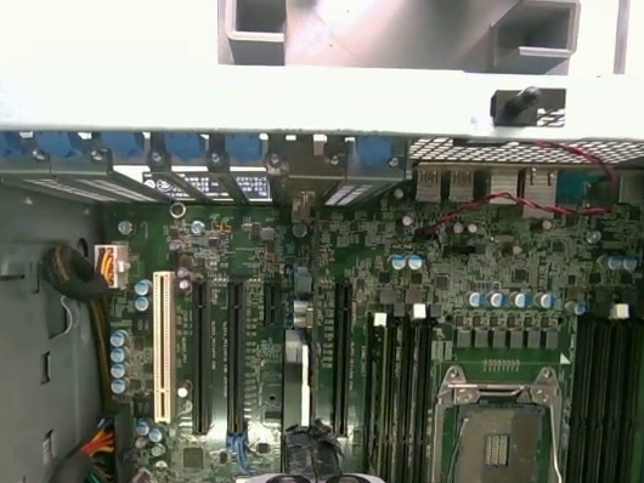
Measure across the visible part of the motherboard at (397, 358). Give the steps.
Real span: about 29.1 cm
Edges: (112, 365), (611, 353)
Span in pixels = sqrt((611 - 112)^2 + (365 - 353)^2) = 499 px
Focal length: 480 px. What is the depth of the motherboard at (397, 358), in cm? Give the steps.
Depth = focal length * real span / span in pixels = 480 * 29.1 / 499 = 28.0 cm
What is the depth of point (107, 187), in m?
0.201
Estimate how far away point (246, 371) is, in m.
0.281
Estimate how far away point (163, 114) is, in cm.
12.2
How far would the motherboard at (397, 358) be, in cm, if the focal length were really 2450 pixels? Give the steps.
Depth = focal length * real span / span in pixels = 2450 * 29.1 / 499 = 142.9 cm
